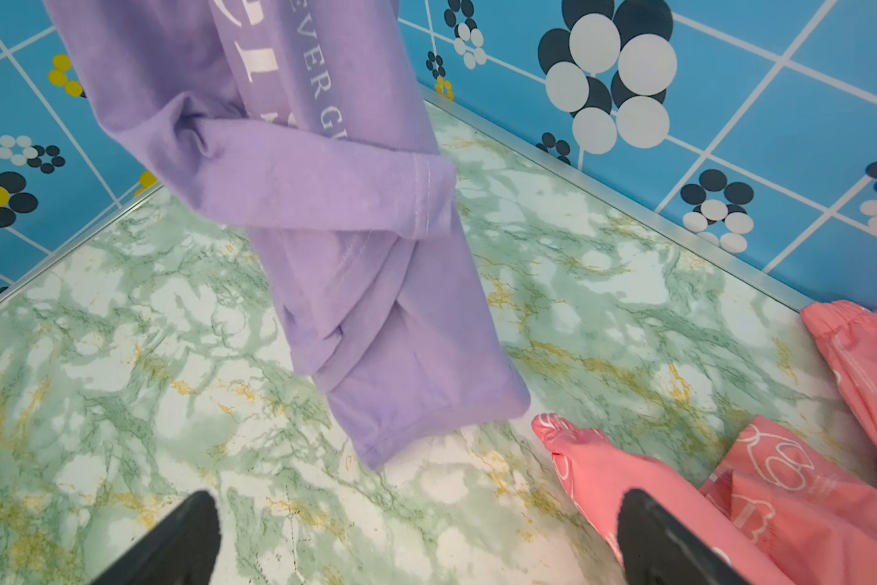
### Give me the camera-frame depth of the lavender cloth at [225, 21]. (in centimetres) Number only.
18.7

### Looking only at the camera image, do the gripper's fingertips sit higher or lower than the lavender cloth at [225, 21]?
lower

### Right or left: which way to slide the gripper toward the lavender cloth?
left

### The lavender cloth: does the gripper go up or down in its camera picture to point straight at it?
up

